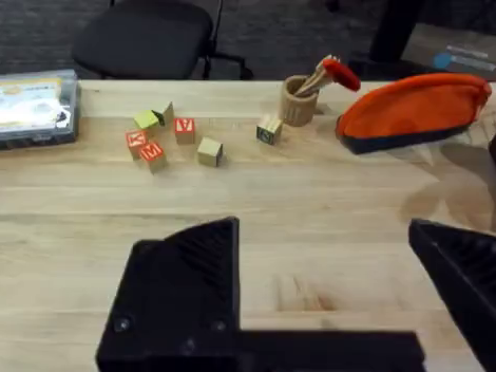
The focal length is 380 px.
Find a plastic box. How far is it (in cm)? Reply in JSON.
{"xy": [2, 112], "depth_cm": 60.1}
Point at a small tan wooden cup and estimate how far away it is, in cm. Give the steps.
Location: (298, 107)
Edge pixels: (281, 99), (316, 102)
Span in pixels = sqrt((316 - 281)^2 + (102 - 99)^2) = 35 px
True span ≈ 5.4 cm
Depth = focal length * true span / span in pixels = 380 * 5.4 / 35 = 58.6 cm
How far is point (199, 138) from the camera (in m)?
0.623
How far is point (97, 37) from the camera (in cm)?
141.9
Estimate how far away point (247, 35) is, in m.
2.128
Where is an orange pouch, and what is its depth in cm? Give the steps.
Location: (419, 110)
Edge pixels: (338, 123), (488, 97)
Span in pixels = sqrt((488 - 338)^2 + (123 - 97)^2) = 152 px
True span ≈ 23.0 cm
Depth = focal length * true span / span in pixels = 380 * 23.0 / 152 = 57.5 cm
